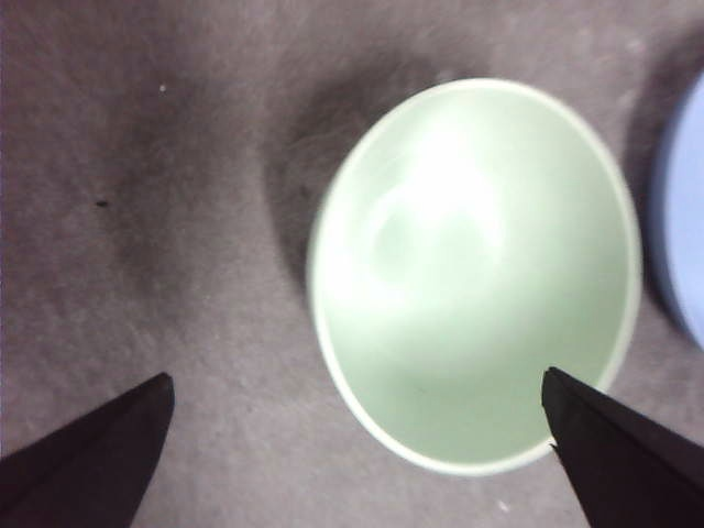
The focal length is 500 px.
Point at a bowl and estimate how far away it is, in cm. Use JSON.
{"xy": [473, 276], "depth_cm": 22.8}
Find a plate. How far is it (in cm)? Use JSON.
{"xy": [682, 231], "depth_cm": 27.6}
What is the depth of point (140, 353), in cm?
18.5
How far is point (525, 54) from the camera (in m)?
0.241
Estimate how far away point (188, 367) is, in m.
0.192
